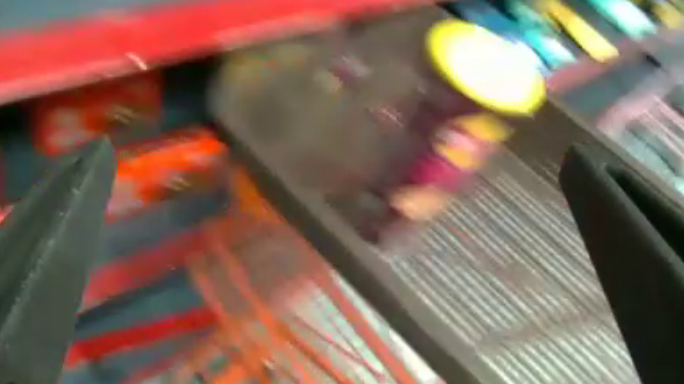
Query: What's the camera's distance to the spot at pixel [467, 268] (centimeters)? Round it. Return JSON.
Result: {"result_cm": 54}
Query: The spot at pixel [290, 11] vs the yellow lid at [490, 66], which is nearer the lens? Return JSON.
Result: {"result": "yellow lid at [490, 66]"}
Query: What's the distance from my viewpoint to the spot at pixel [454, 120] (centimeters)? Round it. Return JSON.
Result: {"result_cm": 39}
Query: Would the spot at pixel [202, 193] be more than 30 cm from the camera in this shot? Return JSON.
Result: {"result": true}
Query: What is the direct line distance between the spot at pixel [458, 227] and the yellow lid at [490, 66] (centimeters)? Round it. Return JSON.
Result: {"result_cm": 21}
